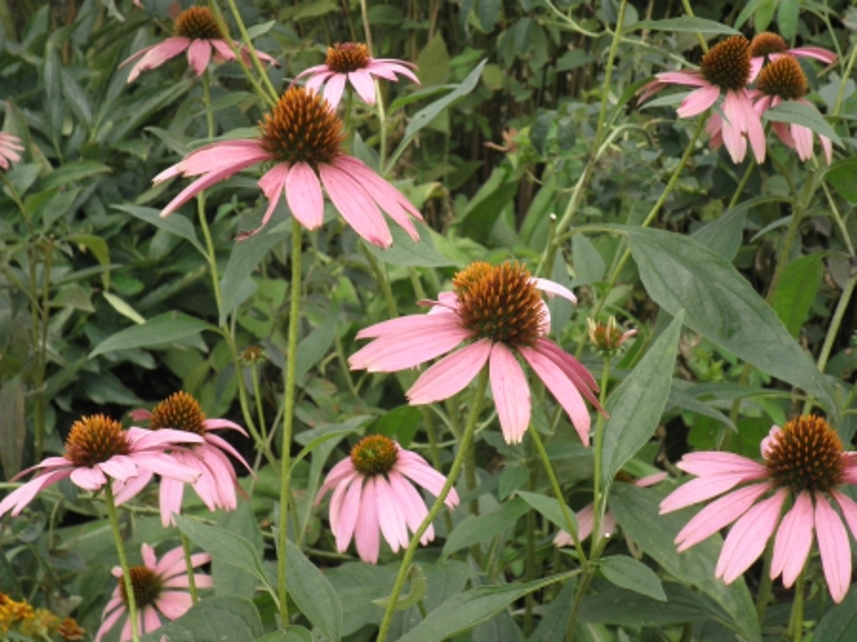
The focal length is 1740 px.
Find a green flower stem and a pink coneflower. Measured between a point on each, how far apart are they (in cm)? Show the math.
Green flower stem: at (288, 412), depth ≈ 66.9 cm
Pink coneflower: at (301, 170), depth ≈ 67.5 cm
Difference across the image ≈ 9.4 cm
Depth difference = 67.5 − 66.9 = 0.6 cm
Straight-line distance = √(difference across the image² + depth difference²) = √(9.4² + 0.6²) = 9.4 cm
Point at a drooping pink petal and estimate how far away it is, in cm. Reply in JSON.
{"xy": [509, 393], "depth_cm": 63.3}
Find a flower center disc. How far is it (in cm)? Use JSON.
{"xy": [301, 130], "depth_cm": 68.6}
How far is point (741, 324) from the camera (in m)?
0.749
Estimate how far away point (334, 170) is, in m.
0.684
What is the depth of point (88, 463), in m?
0.748
